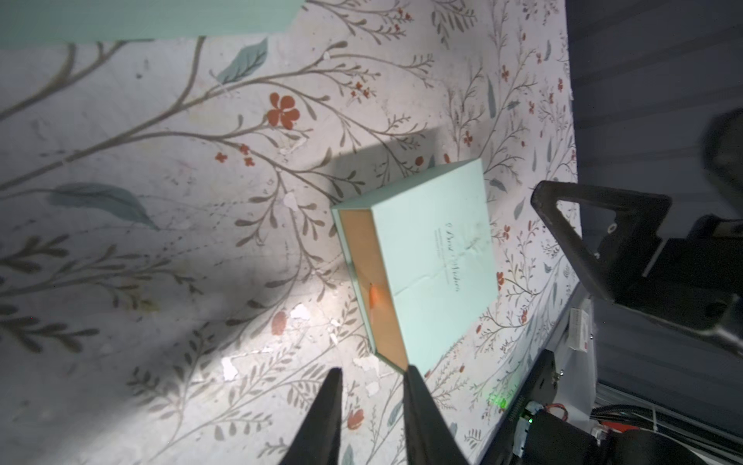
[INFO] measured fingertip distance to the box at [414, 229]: 6.4cm
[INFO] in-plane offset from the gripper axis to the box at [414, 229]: 2.1cm right, 3.2cm up
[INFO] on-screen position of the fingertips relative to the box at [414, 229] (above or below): below
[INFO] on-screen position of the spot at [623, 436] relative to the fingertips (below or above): below
